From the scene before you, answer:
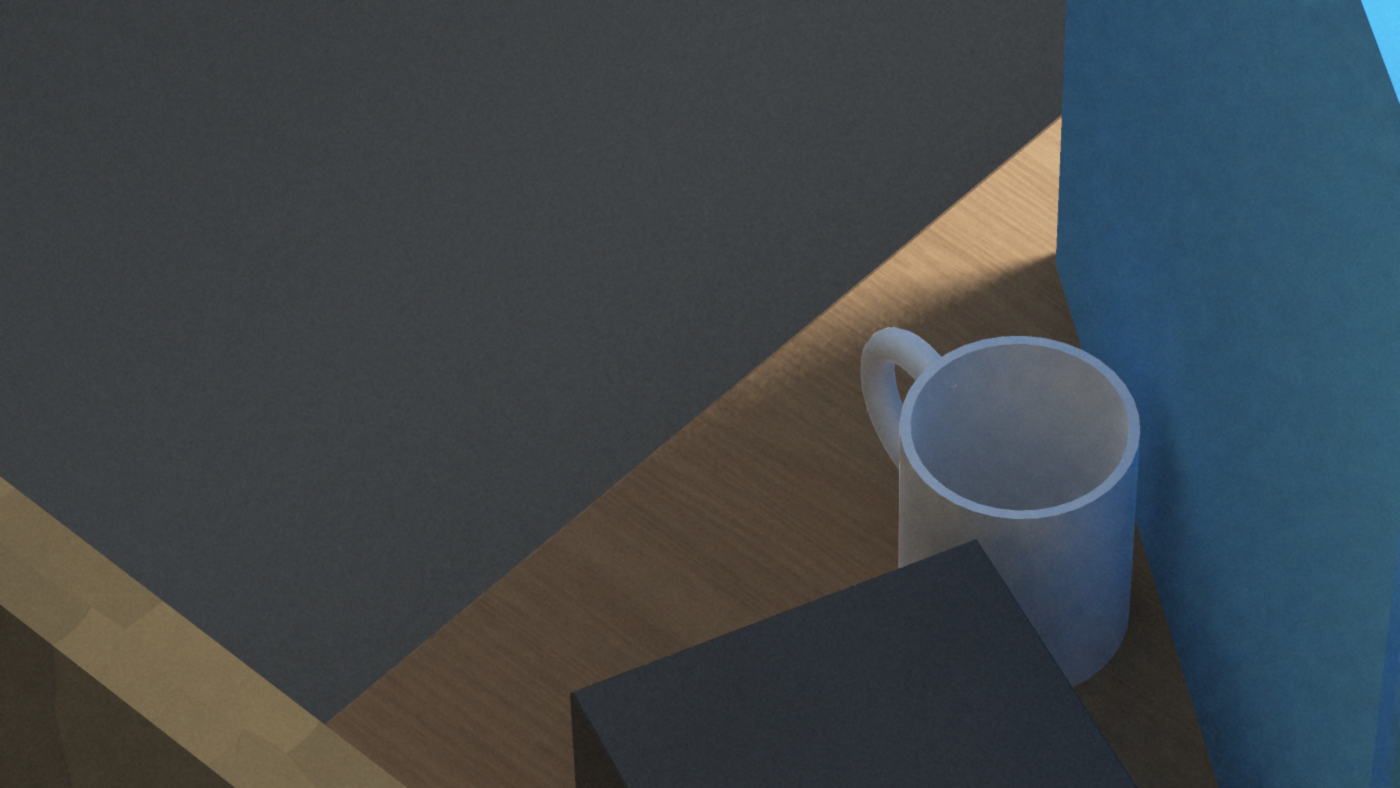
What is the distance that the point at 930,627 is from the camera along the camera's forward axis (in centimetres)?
150.5

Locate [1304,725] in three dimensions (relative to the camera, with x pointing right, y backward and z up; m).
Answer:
(0.155, -1.451, -0.085)

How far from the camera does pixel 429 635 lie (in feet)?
7.940

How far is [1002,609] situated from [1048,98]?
1130 millimetres

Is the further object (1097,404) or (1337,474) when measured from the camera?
(1097,404)

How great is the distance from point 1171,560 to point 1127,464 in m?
0.055

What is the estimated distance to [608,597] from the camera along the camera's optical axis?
64.14 inches

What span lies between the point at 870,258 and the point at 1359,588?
120.3cm

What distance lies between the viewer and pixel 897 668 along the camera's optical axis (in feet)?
4.909

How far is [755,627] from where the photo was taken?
1506 mm

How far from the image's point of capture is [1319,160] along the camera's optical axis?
1332 millimetres

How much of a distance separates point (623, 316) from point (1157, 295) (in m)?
0.993

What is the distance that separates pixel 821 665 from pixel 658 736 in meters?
0.049

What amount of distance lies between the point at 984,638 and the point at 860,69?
1152mm

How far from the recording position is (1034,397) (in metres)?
1.599

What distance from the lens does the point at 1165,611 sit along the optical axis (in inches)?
63.74

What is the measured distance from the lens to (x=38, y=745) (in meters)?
1.032

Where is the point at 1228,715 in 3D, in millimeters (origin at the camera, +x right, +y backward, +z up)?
(145, -1550, -88)

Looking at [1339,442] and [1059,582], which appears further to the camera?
[1059,582]

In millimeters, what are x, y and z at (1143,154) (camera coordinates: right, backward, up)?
(121, -1545, 65)
